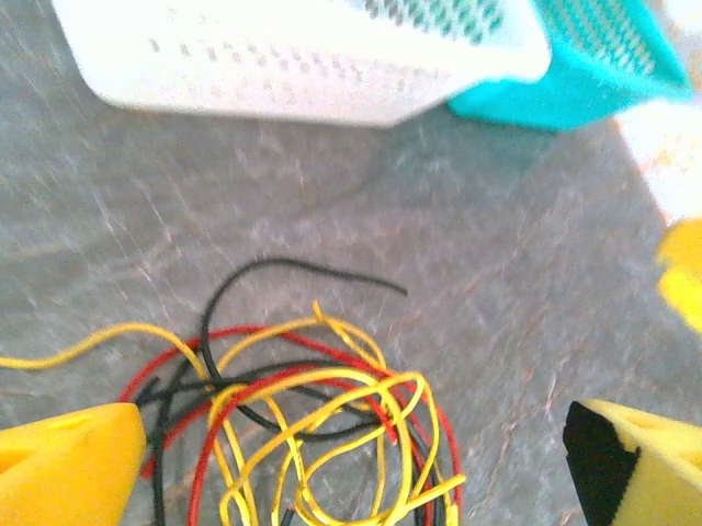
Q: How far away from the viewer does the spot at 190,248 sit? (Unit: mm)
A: 205 millimetres
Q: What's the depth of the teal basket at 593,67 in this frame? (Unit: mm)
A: 279 millimetres
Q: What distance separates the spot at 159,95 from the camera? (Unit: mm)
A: 207 millimetres
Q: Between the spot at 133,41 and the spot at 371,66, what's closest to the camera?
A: The spot at 133,41
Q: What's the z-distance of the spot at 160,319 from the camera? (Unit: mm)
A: 186 millimetres
